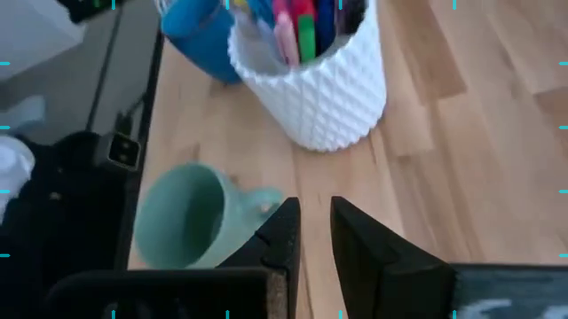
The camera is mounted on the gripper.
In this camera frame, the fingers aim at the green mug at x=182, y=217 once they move down.
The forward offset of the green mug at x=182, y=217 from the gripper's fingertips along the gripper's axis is 14.0 cm.
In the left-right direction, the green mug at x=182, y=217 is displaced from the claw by 11.3 cm left.
